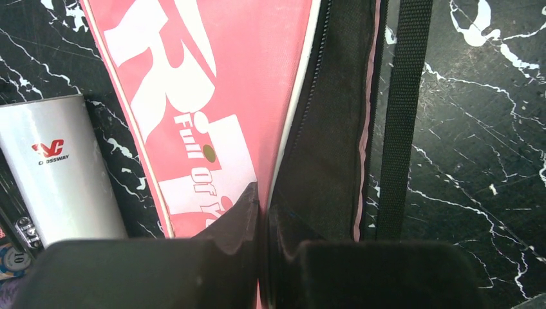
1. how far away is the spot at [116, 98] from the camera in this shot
roughly 25.0 cm
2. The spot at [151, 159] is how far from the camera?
roughly 18.8 cm
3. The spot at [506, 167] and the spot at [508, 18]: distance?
roughly 9.5 cm
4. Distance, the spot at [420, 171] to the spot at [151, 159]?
roughly 19.2 cm
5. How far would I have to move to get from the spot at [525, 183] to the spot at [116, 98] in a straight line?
roughly 32.7 cm
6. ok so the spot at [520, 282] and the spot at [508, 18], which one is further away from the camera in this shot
the spot at [520, 282]
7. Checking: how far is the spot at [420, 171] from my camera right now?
roughly 20.5 cm
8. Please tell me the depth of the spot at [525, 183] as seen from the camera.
roughly 19.0 cm
